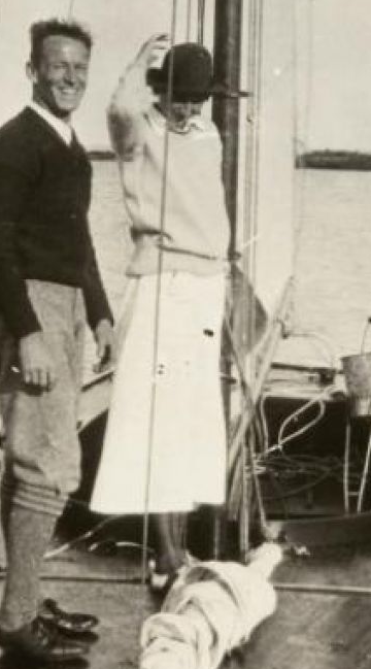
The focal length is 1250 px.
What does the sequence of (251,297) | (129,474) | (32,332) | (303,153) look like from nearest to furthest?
(32,332)
(129,474)
(251,297)
(303,153)

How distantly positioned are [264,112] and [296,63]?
587 mm

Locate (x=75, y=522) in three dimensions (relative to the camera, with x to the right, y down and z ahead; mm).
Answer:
(-454, 775, 5198)

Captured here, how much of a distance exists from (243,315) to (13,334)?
1.48m

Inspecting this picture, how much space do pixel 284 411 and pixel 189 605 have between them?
347cm

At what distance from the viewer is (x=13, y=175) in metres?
3.54

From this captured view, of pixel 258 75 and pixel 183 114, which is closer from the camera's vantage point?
pixel 183 114

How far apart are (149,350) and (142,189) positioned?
0.53 m

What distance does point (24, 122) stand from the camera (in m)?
3.60

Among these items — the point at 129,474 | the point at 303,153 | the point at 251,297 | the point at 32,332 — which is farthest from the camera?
the point at 303,153

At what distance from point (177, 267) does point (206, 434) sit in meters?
0.61

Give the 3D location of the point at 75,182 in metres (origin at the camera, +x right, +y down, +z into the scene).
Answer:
(-0.33, -0.45, 3.73)

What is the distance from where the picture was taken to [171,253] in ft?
13.4

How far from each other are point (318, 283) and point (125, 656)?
1828 centimetres

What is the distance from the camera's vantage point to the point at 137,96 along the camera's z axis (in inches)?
153

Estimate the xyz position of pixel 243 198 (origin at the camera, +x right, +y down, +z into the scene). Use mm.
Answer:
(244, -569, 5186)

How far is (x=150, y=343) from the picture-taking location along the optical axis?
159 inches

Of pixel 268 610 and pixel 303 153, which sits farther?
pixel 303 153

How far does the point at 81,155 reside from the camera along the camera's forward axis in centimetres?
378

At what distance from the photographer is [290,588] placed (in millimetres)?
4523

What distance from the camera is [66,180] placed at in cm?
368

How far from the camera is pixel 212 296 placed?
4.21m

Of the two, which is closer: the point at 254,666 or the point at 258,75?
the point at 254,666
